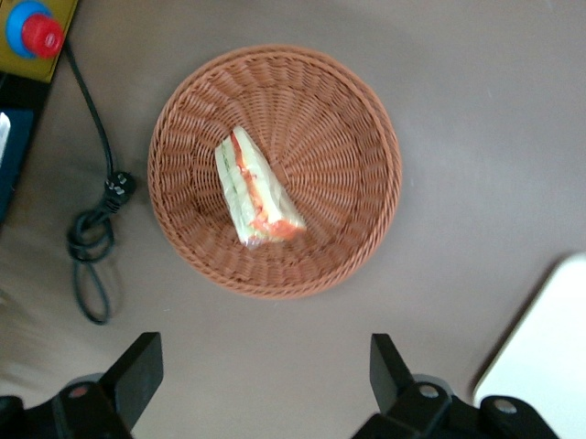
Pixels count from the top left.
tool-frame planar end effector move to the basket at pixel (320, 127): 1.8 in right / 4.9 in up
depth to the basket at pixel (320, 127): 17.1 in
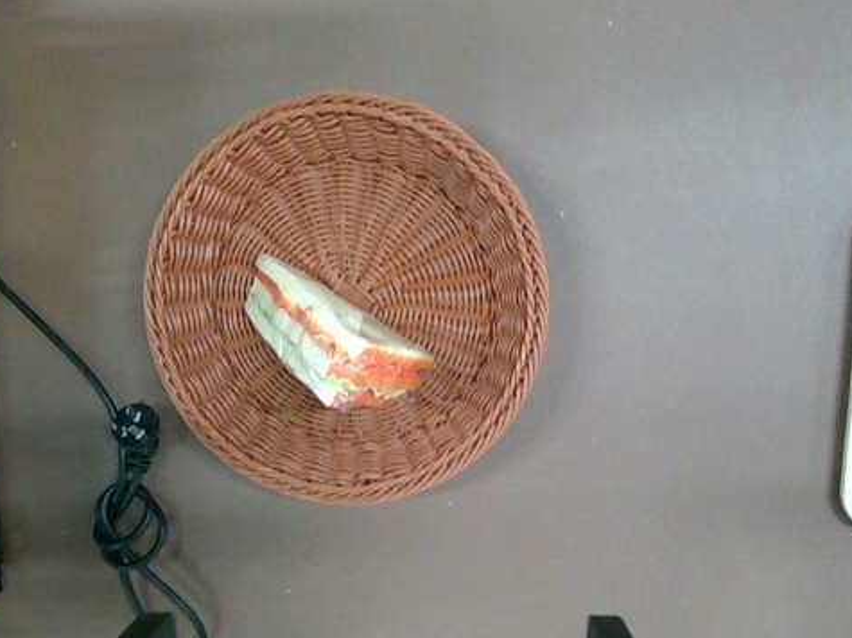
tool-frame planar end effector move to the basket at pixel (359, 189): 1.8 in left / 6.0 in up
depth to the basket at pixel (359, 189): 20.6 in
